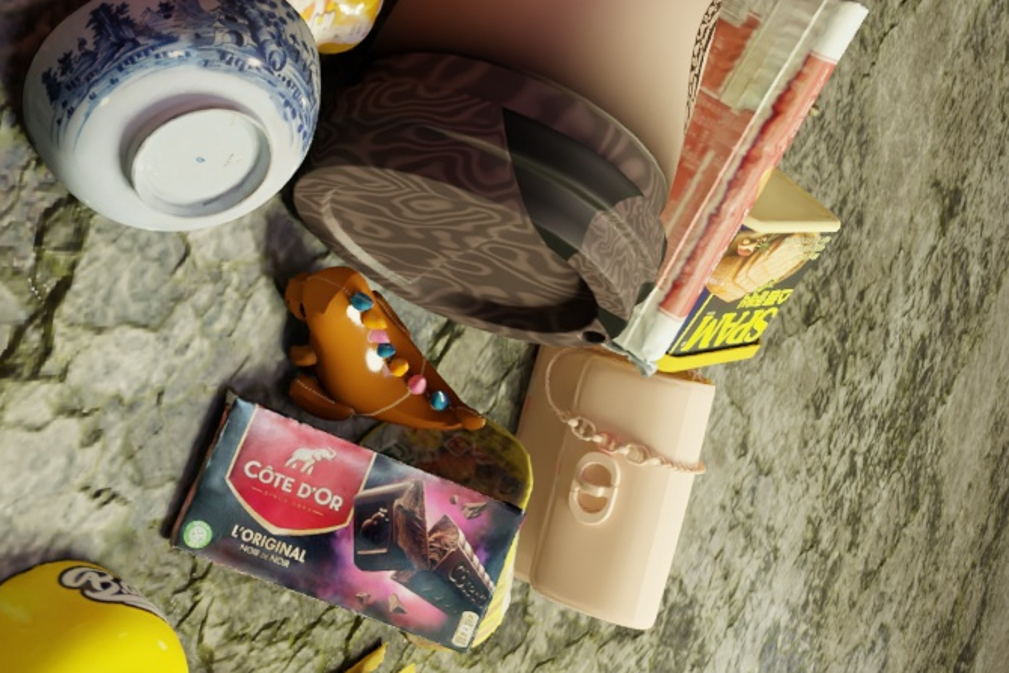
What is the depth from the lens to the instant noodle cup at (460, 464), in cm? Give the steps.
Opposite edges: (380, 422), (492, 633)
Real span across the line of sight ≈ 12.8 cm
Span in pixels = √((492 - 380)² + (633 - 422)²) = 239 px
Focal length ≈ 1380 px
Depth = focal length · real span / span in pixels = 1380 · 12.8 / 239 = 73.9 cm
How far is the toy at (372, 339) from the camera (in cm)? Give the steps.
Opposite edges: (309, 272), (443, 431)
Real span across the line of sight ≈ 9.8 cm
Span in pixels = √((443 - 309)² + (431 - 272)²) = 208 px
Depth = focal length · real span / span in pixels = 1380 · 9.8 / 208 = 65.0 cm
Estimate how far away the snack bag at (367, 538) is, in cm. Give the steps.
Opposite edges: (199, 468), (496, 583)
Real span across the line of sight ≈ 14.9 cm
Span in pixels = √((496 - 199)² + (583 - 468)²) = 318 px
Depth = focal length · real span / span in pixels = 1380 · 14.9 / 318 = 64.7 cm
